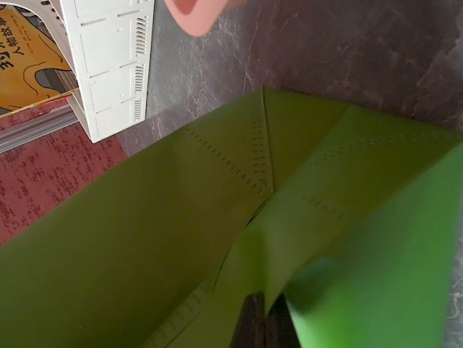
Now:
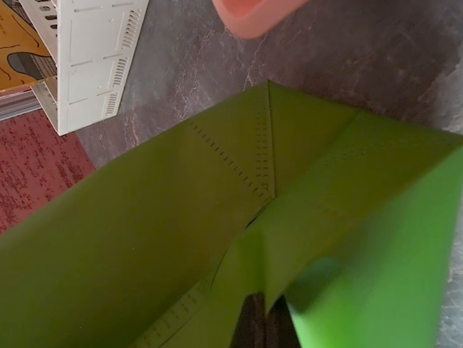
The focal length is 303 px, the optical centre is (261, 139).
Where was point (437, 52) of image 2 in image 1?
[432, 27]
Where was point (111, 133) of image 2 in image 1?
[143, 137]
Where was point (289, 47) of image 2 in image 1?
[279, 38]
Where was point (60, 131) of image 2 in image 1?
[93, 139]
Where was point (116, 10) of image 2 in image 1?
[123, 19]
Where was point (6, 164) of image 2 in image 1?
[60, 170]
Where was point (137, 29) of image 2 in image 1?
[147, 36]
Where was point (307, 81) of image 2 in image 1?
[301, 73]
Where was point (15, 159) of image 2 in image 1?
[67, 166]
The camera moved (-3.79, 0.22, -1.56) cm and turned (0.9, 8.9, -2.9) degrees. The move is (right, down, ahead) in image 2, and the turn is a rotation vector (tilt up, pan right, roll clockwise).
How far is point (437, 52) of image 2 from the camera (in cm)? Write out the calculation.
In image 1: (432, 27)
Lens distortion: small, but non-square pixels can throw off triangulation
Estimated depth ≈ 16.5 cm
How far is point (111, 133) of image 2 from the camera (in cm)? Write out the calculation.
In image 1: (143, 137)
Lens distortion: small
With the camera's turn undone = (143, 137) rotated by (-0.9, -8.9, 2.9) degrees = (85, 134)
Shift in x = 85 − 111 = -26 px
Pixels from centre = 85 − 261 = -176 px
Depth = (focal length × move right − pixels from centre × move ahead) ÷ shift = (303 × (-3.79) − (-176) × (-1.56)) ÷ (-26) = (-1148.37 − 274.56) ÷ (-26) = -1422.93 ÷ (-26) = 54.7 cm
